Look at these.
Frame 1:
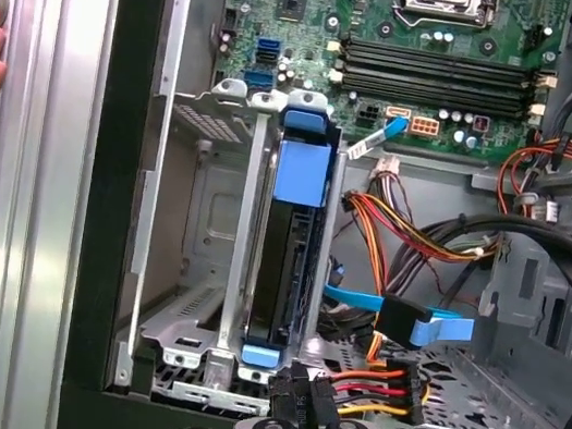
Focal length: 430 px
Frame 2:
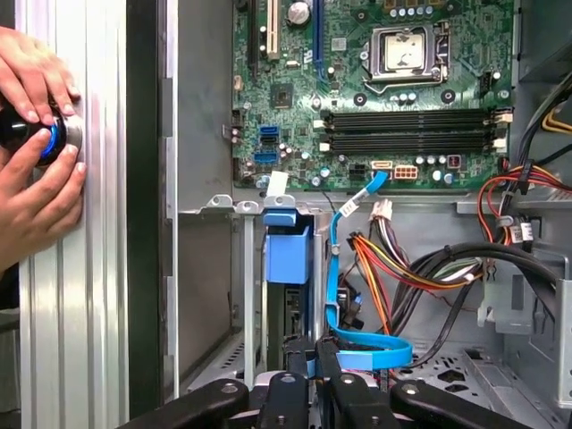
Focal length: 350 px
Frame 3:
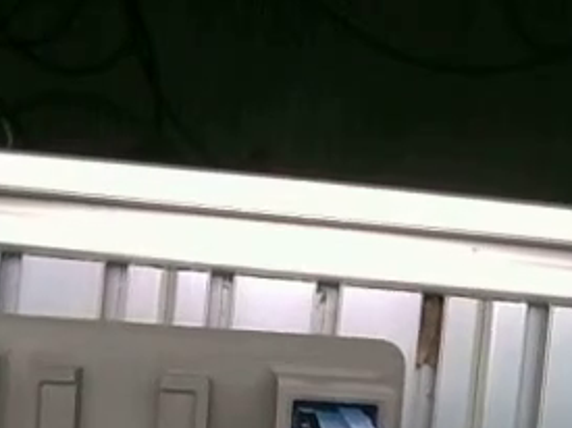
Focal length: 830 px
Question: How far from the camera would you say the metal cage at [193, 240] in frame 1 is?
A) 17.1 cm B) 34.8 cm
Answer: B

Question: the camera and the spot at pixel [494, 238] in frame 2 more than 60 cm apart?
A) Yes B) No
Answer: B

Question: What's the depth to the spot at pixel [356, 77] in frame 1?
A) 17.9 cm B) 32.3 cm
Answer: B

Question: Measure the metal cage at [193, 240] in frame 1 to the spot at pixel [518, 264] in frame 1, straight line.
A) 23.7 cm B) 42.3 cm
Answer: A

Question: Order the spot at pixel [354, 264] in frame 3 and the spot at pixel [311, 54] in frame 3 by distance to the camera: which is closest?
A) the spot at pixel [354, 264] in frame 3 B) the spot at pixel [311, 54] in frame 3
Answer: A

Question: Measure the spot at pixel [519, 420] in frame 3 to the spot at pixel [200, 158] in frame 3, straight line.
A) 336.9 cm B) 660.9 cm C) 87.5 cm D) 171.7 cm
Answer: C

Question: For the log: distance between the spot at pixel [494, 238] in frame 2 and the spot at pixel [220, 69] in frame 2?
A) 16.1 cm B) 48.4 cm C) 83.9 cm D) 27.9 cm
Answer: D

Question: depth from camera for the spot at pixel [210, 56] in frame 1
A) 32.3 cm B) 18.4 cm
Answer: A

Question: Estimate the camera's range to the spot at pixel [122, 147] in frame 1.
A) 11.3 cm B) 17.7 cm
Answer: B

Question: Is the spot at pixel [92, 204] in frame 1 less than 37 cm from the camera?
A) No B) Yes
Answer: B

